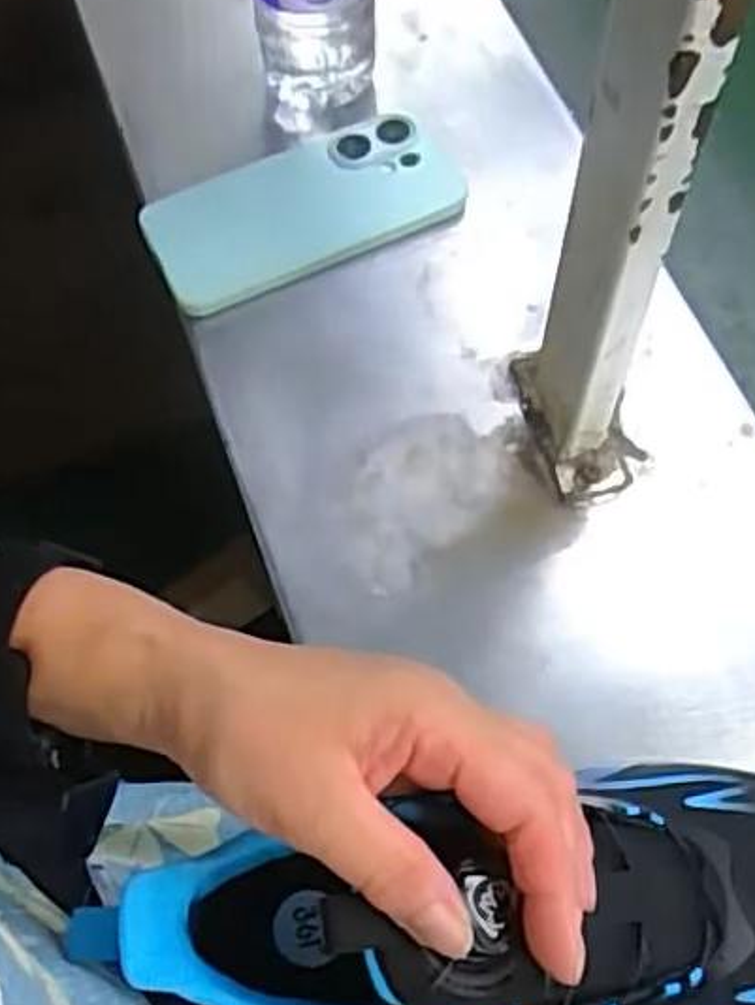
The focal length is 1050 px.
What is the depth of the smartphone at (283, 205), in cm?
55.4
